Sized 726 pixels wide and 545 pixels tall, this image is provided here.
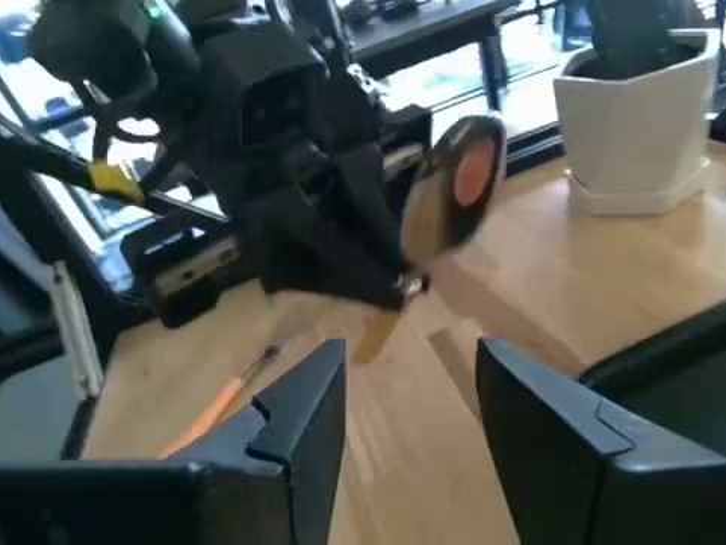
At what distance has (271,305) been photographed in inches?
21.66

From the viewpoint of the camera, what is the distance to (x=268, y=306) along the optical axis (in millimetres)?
548

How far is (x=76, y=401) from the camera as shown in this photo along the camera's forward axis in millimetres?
506

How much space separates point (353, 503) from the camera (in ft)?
1.034

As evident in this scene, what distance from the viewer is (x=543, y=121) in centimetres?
70.8

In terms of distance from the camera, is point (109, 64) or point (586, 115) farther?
point (586, 115)

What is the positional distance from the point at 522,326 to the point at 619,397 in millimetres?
102

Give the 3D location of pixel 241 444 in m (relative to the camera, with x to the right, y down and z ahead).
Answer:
(-0.015, 0.021, 0.061)

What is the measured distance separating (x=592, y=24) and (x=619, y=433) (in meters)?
0.483

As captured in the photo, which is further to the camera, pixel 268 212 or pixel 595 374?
pixel 595 374

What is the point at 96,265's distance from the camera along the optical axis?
565mm

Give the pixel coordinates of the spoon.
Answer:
[452, 173]

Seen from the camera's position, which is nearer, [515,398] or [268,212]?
[515,398]

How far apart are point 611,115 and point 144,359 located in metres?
0.527

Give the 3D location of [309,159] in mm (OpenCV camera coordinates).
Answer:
(-28, -59, 257)

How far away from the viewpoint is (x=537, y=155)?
25.26 inches

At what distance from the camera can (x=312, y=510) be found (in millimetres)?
72

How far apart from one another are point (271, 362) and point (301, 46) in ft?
1.009
